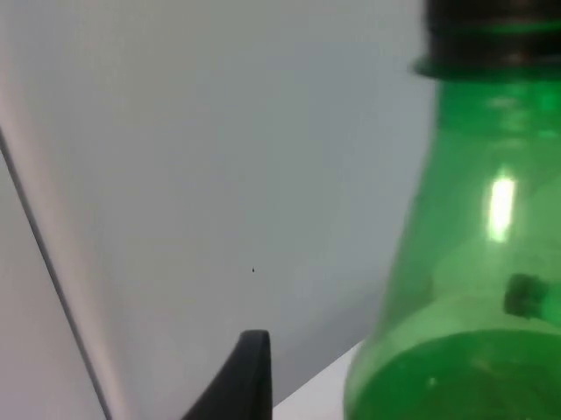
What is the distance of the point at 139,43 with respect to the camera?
25.4 cm

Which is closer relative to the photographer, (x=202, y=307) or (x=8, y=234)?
(x=8, y=234)

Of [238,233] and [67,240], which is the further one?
[238,233]

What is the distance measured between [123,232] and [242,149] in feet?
0.272

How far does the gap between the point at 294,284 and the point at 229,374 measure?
0.274 meters

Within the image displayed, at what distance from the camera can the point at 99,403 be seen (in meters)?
0.284

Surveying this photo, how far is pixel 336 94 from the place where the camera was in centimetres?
34.8

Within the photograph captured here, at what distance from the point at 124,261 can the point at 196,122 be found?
0.267 feet

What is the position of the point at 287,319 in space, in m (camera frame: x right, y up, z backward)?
(0.002, -0.069, -0.370)

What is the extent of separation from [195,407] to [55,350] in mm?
204

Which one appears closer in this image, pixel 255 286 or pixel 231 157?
pixel 231 157

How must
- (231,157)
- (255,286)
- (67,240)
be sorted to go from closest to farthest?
(67,240) → (231,157) → (255,286)

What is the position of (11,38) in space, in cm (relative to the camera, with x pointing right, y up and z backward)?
(-11.0, 7.3, -21.9)

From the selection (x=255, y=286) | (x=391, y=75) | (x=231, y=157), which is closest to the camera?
(x=231, y=157)

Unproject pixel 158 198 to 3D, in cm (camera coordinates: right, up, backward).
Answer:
(-6.6, 1.1, -28.1)

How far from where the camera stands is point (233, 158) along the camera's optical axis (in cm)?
30.7

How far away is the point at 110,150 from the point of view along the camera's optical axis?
10.12 inches

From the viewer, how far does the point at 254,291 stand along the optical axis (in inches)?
13.55

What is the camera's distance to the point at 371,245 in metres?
0.416

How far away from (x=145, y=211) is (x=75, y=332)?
0.226 ft

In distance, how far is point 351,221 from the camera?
393mm

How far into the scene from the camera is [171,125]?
275mm

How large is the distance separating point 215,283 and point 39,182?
0.119m
